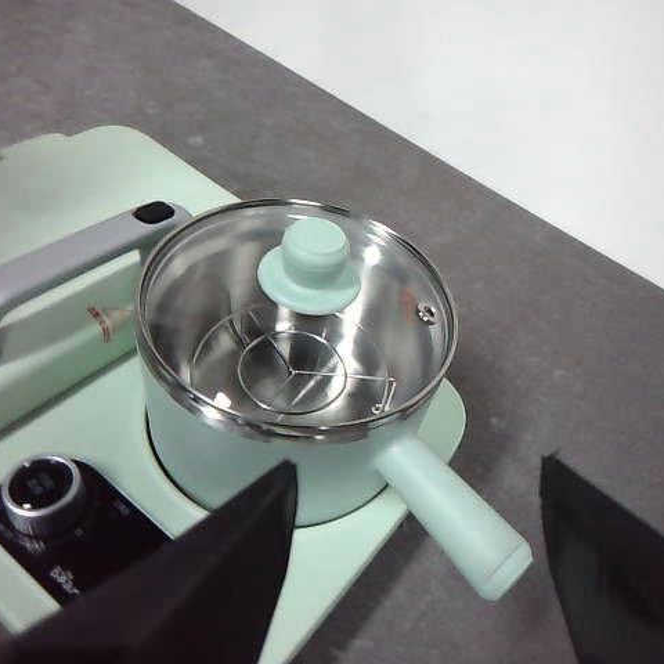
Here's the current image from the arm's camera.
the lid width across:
15.3 cm
